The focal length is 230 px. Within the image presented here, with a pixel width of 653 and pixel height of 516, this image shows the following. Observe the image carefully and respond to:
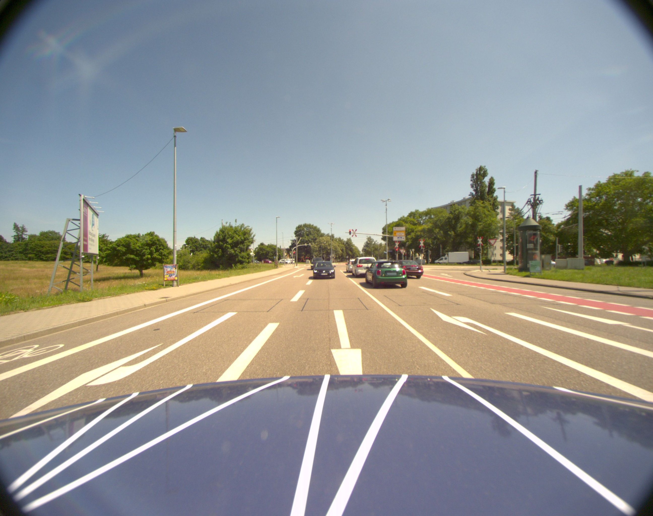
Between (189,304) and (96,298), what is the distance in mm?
3592

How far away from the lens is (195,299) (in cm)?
1004

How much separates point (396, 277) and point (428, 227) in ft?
195

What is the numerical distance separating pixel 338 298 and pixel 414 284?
696 cm

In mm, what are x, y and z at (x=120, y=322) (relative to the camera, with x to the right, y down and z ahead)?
(-5849, 1734, 6467)

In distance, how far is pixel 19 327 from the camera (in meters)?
5.53

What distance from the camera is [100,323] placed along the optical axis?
20.2 ft

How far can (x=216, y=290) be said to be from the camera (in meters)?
12.5

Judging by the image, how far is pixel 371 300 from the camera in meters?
9.12

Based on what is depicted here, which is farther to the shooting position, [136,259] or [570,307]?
[136,259]

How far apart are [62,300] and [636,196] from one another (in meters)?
77.5

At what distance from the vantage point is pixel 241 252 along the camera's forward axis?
49.6 meters

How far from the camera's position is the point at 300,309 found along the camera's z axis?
7733mm

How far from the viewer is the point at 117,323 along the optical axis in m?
6.29

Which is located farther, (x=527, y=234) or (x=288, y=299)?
(x=527, y=234)

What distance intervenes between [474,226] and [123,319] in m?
68.3

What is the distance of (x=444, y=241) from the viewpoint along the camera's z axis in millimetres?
67347

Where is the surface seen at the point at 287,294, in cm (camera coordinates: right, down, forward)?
(-197, 164, 1117)

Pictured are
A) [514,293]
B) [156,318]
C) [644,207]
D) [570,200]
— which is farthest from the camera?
[570,200]

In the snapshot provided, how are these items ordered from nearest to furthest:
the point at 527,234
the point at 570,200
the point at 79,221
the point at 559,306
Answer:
the point at 559,306 < the point at 79,221 < the point at 527,234 < the point at 570,200

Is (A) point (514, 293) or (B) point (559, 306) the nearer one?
(B) point (559, 306)

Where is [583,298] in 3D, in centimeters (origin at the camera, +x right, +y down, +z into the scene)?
(1085, 160, 974)

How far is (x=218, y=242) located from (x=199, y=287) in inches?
1653
